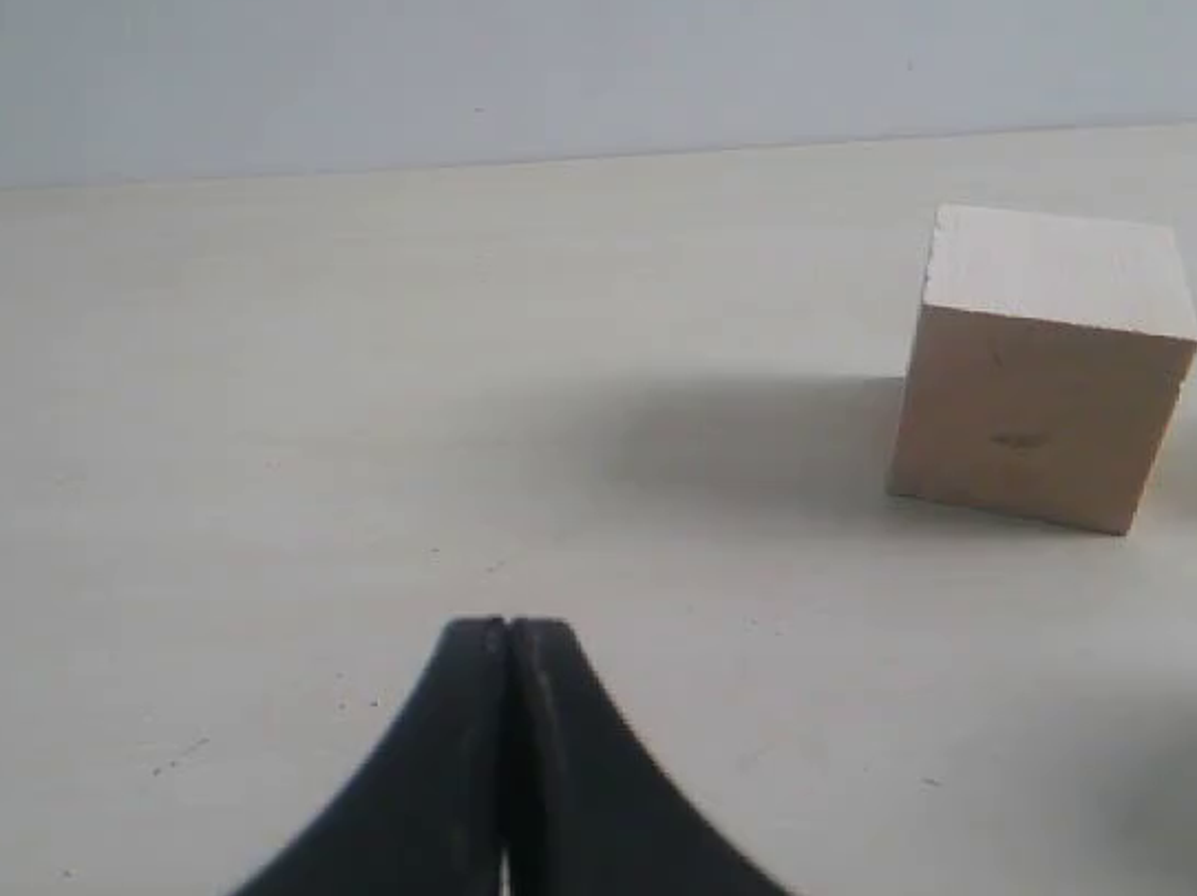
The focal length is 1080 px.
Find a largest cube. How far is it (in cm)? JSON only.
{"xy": [1041, 363], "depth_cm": 34.5}
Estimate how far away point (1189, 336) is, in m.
0.33
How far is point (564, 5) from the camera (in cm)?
61.1
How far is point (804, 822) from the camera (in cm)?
28.0
